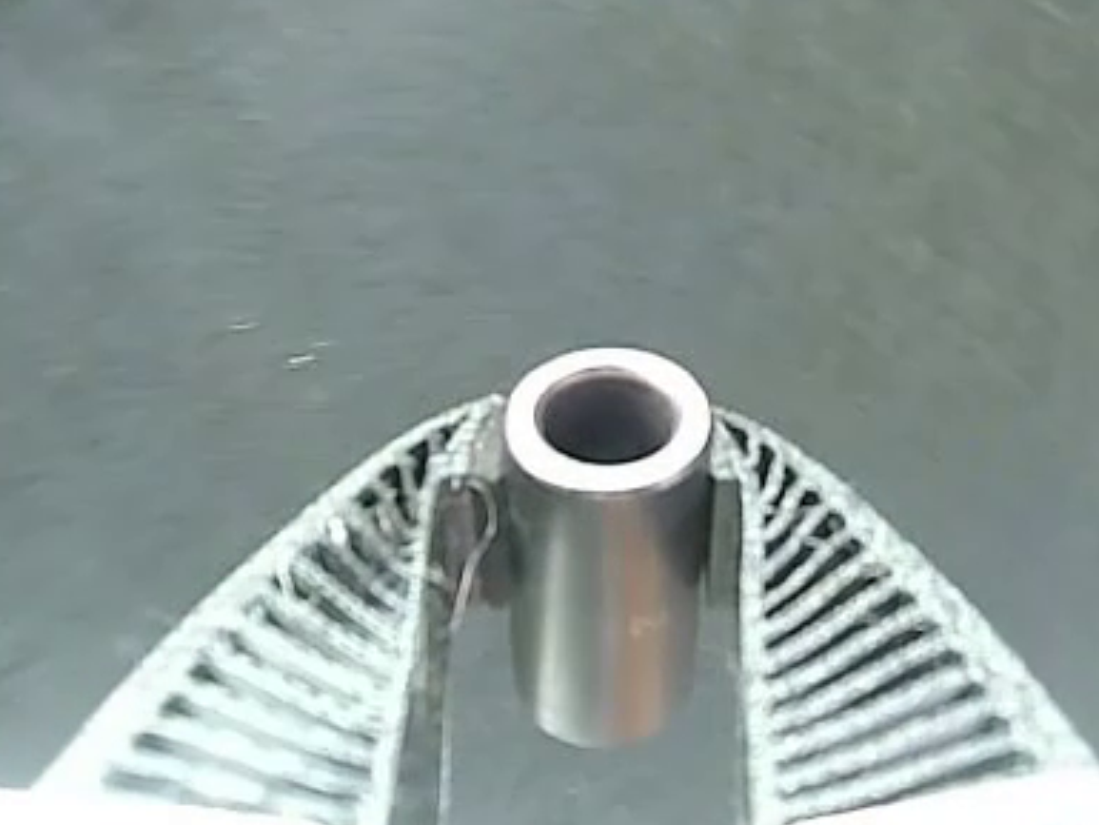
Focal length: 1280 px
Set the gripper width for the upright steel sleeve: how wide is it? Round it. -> ~2 centimetres
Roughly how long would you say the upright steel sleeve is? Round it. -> ~4 centimetres
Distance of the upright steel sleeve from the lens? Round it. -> ~12 centimetres
